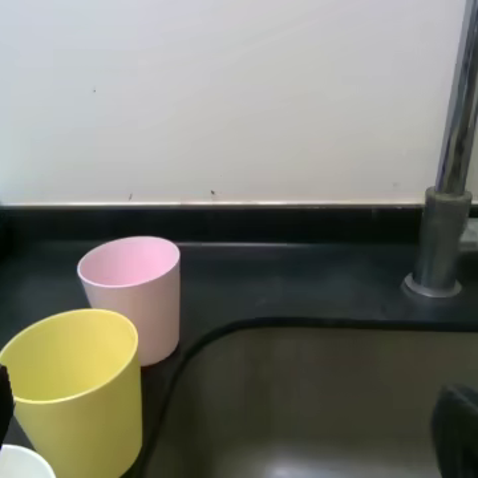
(1) In the image, which direction should the faucet be nudged to increase its distance from the yellow cup at (68,359), left or right?
Options: left | right
Solution: right
(2) Which thirds line would the pink cup at (130,267) have to cross the centre of the frame to reach: left or right?
Options: left | right
Solution: right
(3) With pixel x growing to the right, is the x of the faucet minus the x of the pink cup at (130,267) positive or negative?
Options: positive | negative
Solution: positive
